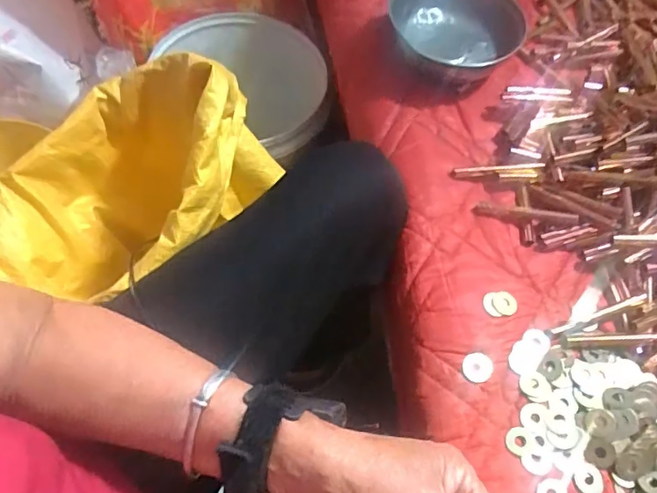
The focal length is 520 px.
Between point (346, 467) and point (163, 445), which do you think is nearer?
point (346, 467)

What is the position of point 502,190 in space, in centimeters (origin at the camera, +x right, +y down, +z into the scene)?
(16.7, -5.3, 49.0)

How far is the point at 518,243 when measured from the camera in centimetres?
46.4

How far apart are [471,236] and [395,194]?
8.4 centimetres

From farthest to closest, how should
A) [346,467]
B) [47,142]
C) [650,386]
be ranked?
[47,142] > [650,386] > [346,467]

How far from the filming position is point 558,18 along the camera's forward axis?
2.070 feet

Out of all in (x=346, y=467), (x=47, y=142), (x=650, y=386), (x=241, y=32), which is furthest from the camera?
(x=241, y=32)

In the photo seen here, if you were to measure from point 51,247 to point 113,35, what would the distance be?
17.77 inches

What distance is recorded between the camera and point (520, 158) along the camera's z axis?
1.632ft

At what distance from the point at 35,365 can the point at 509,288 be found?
13.73 inches

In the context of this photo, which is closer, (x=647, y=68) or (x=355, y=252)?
(x=355, y=252)

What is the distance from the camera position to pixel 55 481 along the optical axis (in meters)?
0.267

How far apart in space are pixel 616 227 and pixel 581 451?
20.0cm

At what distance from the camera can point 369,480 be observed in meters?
0.270

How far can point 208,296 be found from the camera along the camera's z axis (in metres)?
0.469

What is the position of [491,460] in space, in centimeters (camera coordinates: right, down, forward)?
(12.2, 16.0, 37.2)

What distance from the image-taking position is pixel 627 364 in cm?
40.3

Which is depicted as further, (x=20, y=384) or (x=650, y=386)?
(x=650, y=386)

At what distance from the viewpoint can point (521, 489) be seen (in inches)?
14.19

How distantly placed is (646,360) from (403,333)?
203 mm

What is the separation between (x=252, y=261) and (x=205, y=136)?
134 millimetres

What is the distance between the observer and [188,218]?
53.3 centimetres

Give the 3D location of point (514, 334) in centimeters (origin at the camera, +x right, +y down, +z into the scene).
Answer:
(15.6, 7.4, 42.1)
